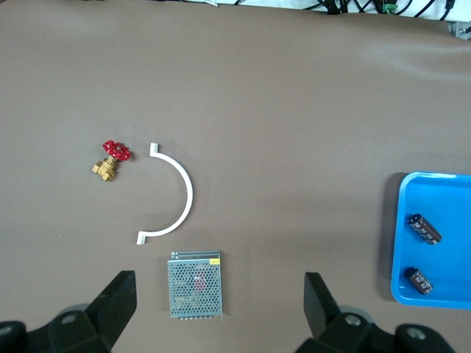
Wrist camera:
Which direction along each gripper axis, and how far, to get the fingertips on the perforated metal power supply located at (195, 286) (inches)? Shift 3 in left, 7 in down and 14 in forward.
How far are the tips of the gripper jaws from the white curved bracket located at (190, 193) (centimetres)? About 39 cm straight-line.
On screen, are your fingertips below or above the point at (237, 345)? In the shot, the fingertips are above the point at (237, 345).
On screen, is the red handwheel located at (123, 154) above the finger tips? Yes.
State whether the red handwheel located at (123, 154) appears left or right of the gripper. Left, I think.
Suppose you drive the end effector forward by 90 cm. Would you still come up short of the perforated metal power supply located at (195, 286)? No.
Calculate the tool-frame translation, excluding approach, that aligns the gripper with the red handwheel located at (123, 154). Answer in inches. The alignment correction needed for the red handwheel located at (123, 154) in the gripper's frame is 8 in left and 3 in up.
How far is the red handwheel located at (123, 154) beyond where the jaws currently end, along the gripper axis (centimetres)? Around 38 cm forward.
